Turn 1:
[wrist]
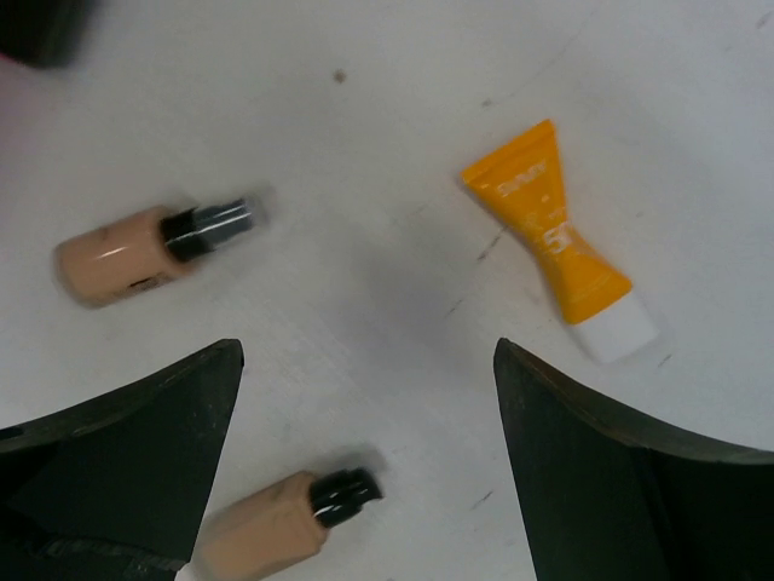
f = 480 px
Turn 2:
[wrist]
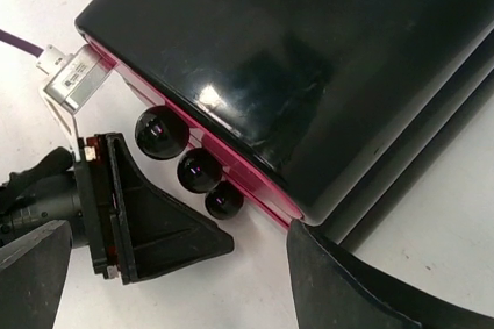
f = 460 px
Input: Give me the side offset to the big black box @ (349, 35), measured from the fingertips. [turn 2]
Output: Right 71 mm.
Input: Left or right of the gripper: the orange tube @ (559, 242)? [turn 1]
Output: Right.
